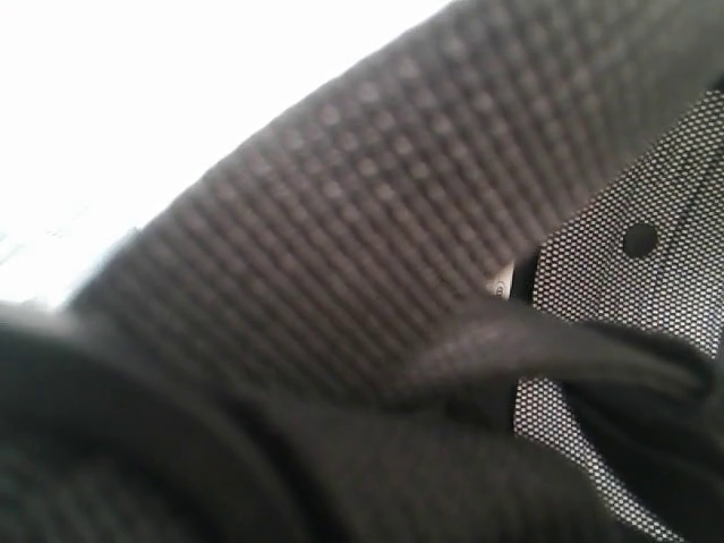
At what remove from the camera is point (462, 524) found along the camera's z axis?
2.44 inches

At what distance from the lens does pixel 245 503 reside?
6.1 cm

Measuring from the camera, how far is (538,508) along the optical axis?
0.065 m

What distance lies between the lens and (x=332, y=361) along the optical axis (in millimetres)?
71
